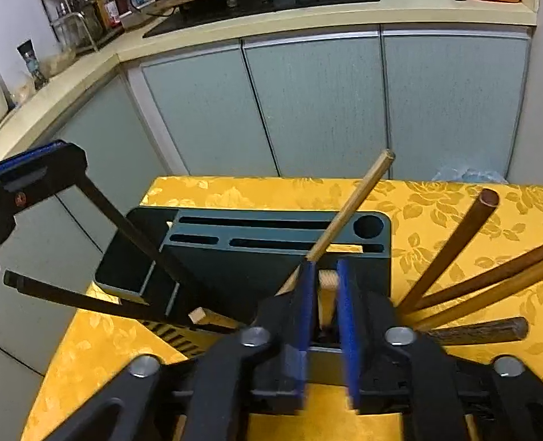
Q1. What's the distance from my viewpoint to the point at (297, 0) (m)?
A1. The point at (297, 0) lies at roughly 0.825 m from the camera.

Q2. Estimate how far from the lens the point at (235, 120) is. (in m)
A2. From where the picture was taken, the point at (235, 120) is about 1.047 m away.

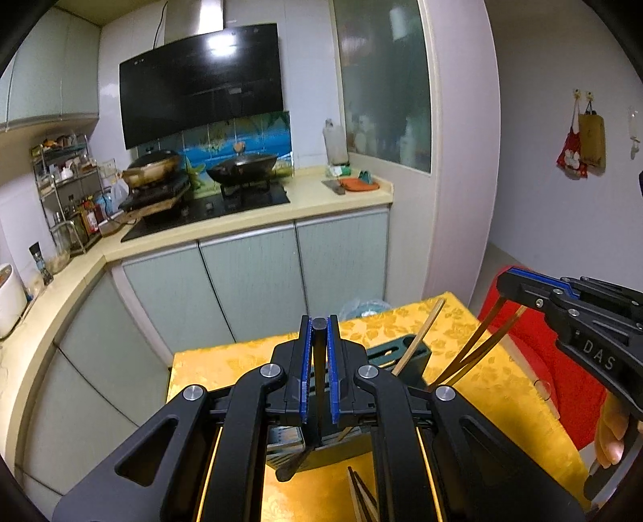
Q3. What's the distance from my viewpoint to the point at (145, 309) (m)?
A3. The point at (145, 309) lies at roughly 0.873 m from the camera.

Q4. Estimate how far from the lens the point at (175, 200) is. (in m)
A4. From where the picture was taken, the point at (175, 200) is about 0.839 m away.

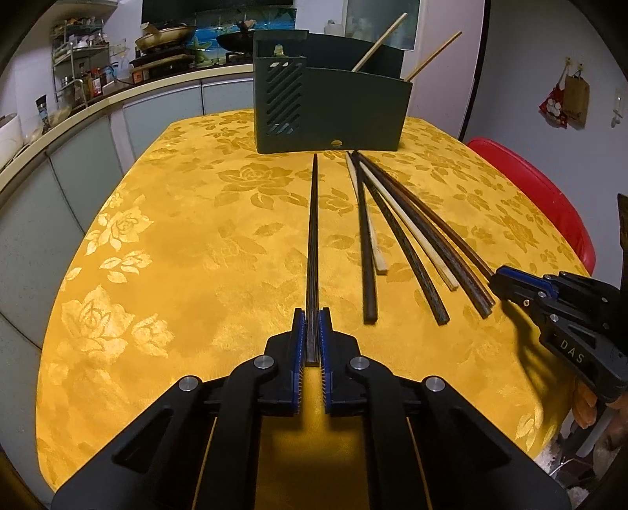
Q5. What's the distance from my viewpoint to the point at (337, 250) (m)?
A5. The point at (337, 250) lies at roughly 0.174 m from the camera.

Q6. Estimate how far from the lens the point at (512, 254) is. (in m)
A6. From where the picture was taken, the point at (512, 254) is about 0.189 m away.

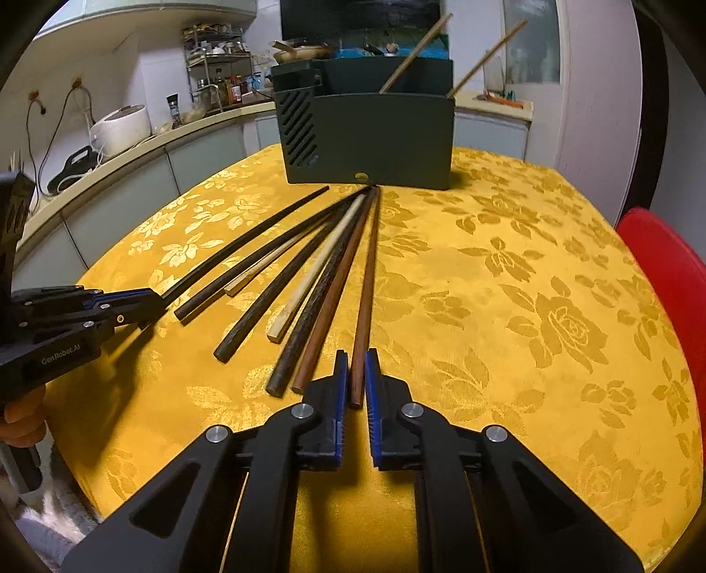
Q7. What's the distance from my viewpoint to the point at (190, 476) (m)?
A7. The point at (190, 476) lies at roughly 0.045 m from the camera.

Q8. Estimate how far from the lens the point at (420, 359) is. (in m)
A8. From where the picture was taken, the point at (420, 359) is about 0.133 m away.

